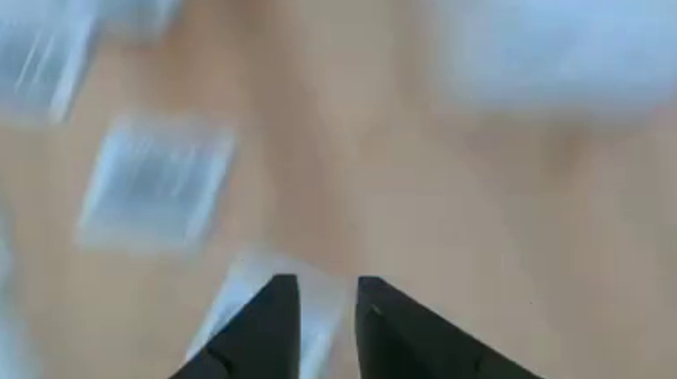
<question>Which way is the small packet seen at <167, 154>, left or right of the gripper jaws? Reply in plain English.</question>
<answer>I'd say left.</answer>
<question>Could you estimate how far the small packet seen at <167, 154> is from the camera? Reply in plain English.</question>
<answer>The small packet seen at <167, 154> sits about 25.7 cm away.</answer>
